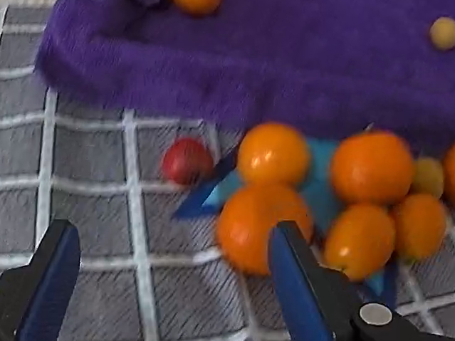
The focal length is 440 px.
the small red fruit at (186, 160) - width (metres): 0.025
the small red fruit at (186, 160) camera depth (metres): 0.196
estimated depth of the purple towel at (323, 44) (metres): 0.288
